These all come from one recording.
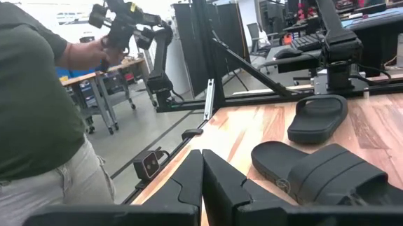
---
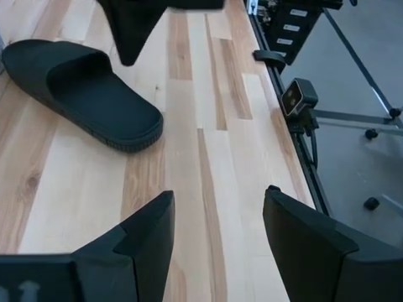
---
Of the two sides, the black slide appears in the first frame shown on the right.
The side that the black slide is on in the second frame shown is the left.
